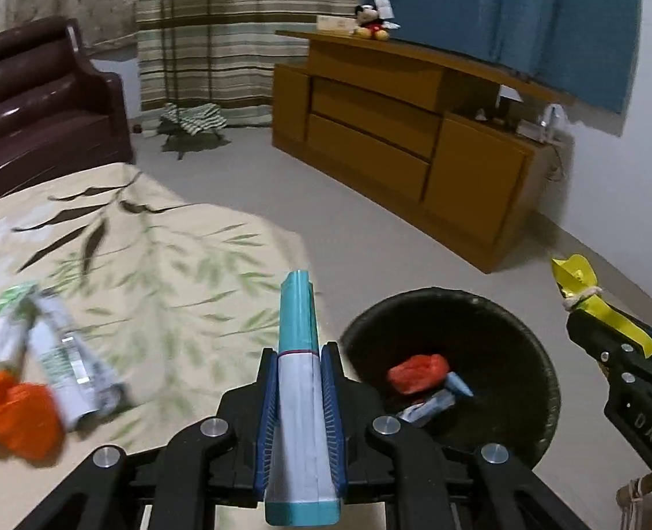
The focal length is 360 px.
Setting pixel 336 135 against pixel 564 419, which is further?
pixel 336 135

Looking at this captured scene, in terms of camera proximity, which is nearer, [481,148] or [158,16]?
[481,148]

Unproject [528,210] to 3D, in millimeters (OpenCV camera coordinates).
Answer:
(814, -217, 1241)

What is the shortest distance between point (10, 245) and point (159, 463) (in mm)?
350

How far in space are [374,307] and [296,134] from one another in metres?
1.521

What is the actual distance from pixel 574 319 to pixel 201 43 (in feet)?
7.094

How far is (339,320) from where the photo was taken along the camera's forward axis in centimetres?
100.7

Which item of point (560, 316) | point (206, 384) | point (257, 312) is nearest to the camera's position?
point (206, 384)

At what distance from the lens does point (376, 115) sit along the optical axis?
1.304 m

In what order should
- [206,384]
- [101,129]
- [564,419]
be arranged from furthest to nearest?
[101,129], [564,419], [206,384]

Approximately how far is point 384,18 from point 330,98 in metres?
0.462

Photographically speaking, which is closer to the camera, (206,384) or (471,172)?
(206,384)

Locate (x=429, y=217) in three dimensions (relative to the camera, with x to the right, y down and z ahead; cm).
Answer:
(40.8, -18.5, 134.0)

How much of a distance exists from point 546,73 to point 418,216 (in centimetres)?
87.4

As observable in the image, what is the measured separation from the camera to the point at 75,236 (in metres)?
0.274

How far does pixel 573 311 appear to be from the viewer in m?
0.162

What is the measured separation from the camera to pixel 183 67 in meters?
1.729

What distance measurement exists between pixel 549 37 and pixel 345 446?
165.1 cm

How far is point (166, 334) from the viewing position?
197mm

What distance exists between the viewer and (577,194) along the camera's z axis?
127.2 centimetres

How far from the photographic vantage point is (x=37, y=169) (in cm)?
117.1

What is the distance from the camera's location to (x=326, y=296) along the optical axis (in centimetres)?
108.1

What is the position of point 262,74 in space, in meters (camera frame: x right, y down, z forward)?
(-0.378, -1.190, 1.948)
